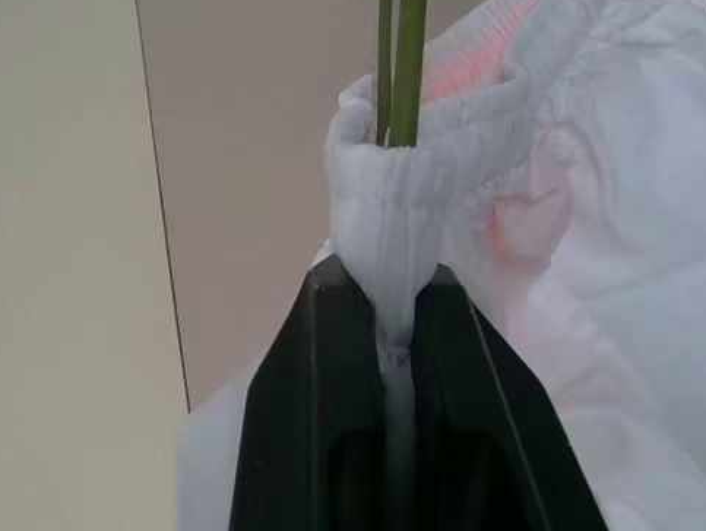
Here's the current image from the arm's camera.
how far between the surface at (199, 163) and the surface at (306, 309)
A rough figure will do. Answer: 28 cm
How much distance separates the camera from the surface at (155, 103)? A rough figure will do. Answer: 35 cm
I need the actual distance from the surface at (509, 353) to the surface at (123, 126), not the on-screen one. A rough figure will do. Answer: 35 cm
